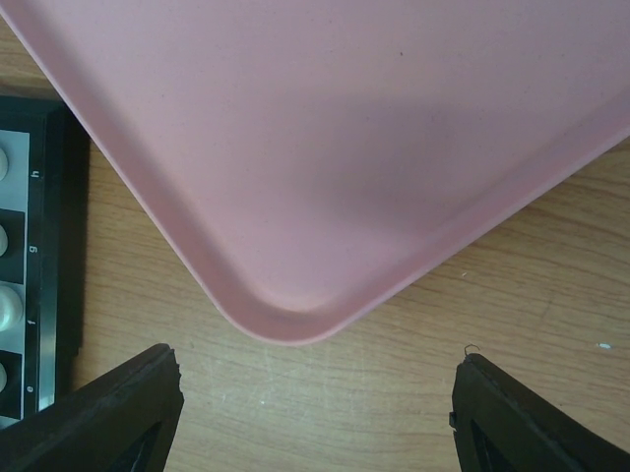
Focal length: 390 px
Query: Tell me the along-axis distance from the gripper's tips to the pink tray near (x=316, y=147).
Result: That'd be 80 mm.
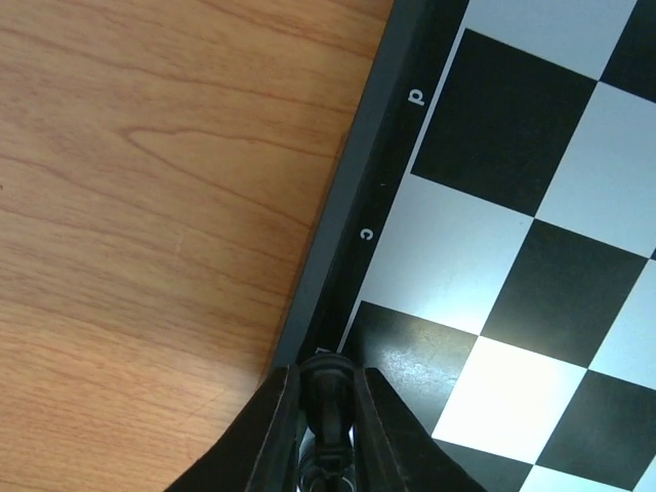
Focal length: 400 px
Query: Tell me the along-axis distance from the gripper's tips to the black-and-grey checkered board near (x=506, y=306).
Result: That'd be 12 mm.
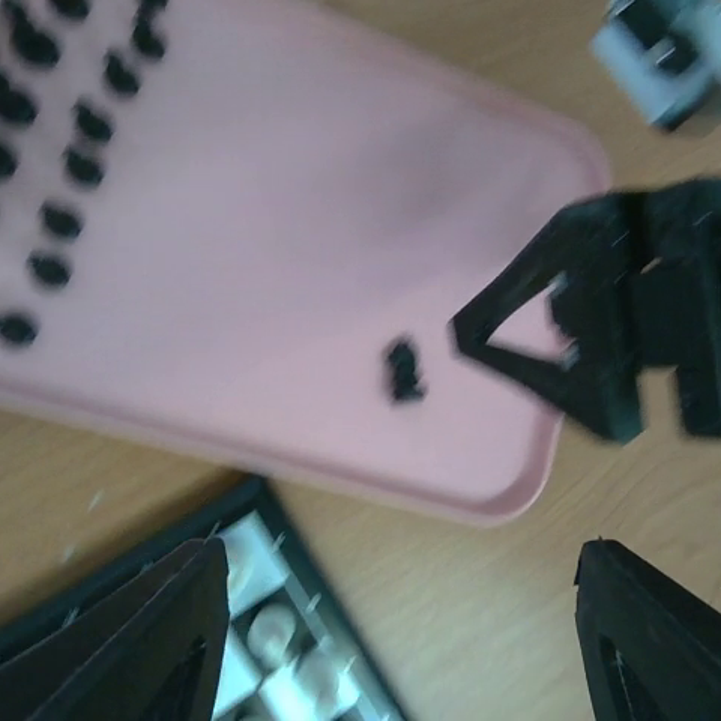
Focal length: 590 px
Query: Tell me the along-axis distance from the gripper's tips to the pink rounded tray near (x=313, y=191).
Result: That'd be 230 mm.
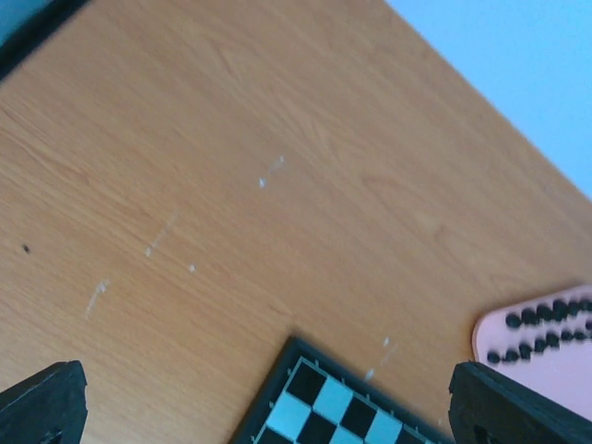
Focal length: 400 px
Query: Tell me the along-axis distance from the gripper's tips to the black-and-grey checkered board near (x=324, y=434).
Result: That'd be 177 mm.
